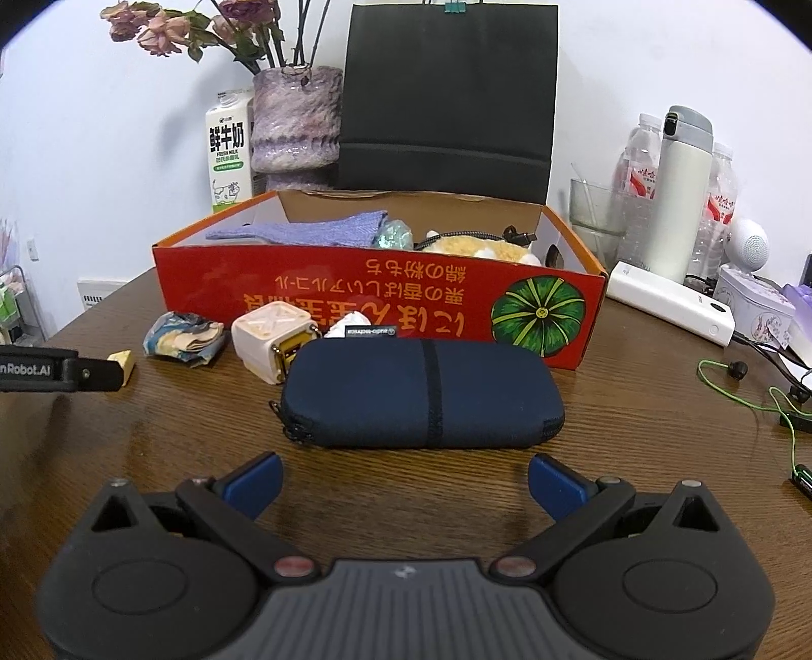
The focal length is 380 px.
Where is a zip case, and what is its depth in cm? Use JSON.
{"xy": [424, 394], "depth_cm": 17.3}
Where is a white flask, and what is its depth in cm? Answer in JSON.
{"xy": [680, 193], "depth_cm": 30.4}
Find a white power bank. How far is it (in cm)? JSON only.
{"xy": [670, 307], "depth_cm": 31.1}
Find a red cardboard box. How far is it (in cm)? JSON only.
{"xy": [381, 305], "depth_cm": 23.7}
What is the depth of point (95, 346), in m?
0.254
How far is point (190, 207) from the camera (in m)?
0.628
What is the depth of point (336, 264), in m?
0.223
